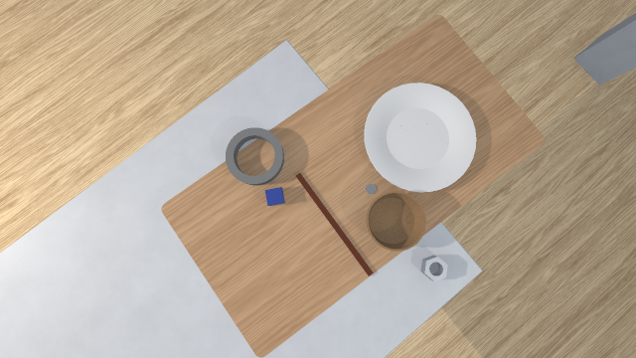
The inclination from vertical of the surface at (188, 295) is 90°.
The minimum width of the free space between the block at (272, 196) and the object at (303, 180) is 3.4 cm.
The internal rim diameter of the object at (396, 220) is 9.7 cm.
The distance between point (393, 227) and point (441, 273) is 11.5 cm.
